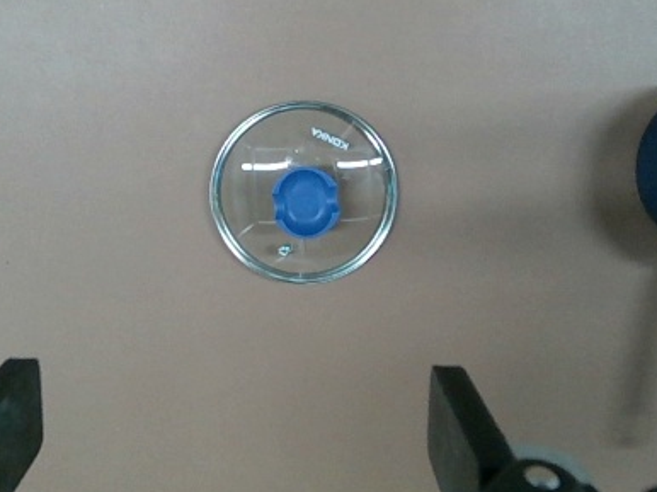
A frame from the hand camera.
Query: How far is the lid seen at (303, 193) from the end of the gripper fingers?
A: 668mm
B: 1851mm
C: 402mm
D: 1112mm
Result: C
